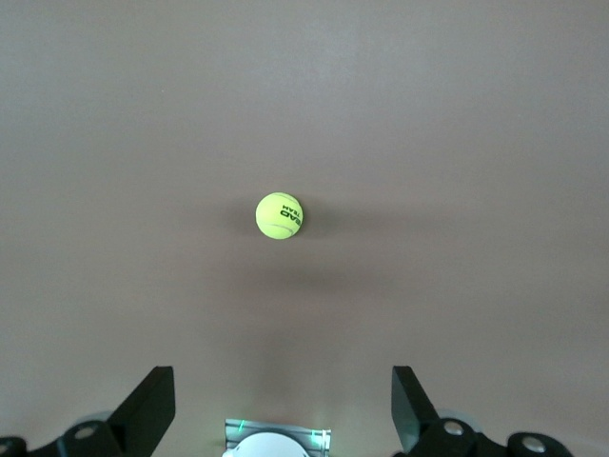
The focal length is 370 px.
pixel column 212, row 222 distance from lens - 56.4 cm
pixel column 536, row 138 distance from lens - 49.4 cm
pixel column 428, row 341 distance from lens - 59.0 cm
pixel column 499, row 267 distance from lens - 54.7 cm
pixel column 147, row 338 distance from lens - 63.2 cm
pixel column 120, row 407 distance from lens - 11.7 cm
